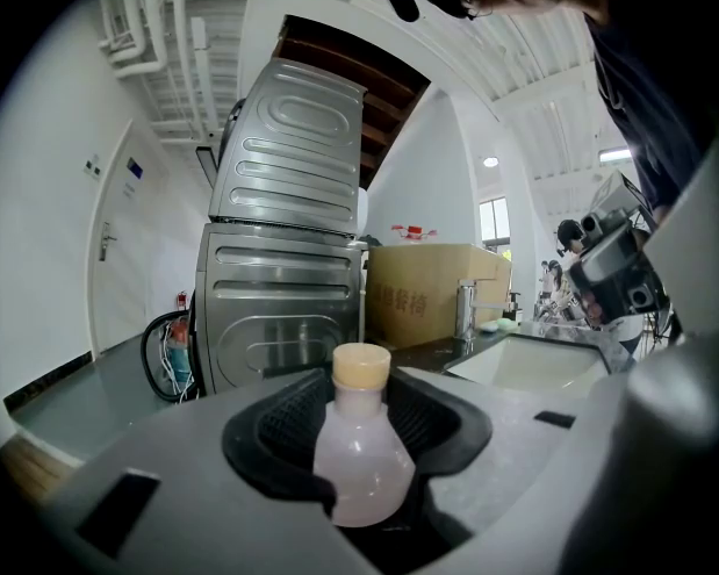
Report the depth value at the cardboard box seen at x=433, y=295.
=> 0.594 m from the camera.
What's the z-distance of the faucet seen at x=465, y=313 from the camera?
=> Somewhere near 0.446 m.
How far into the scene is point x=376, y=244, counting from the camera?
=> I'd say 1.419 m.
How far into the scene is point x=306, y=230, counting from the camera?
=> Approximately 0.526 m.
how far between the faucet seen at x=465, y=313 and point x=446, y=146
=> approx 1.393 m
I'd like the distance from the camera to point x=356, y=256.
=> Estimated at 0.610 m.
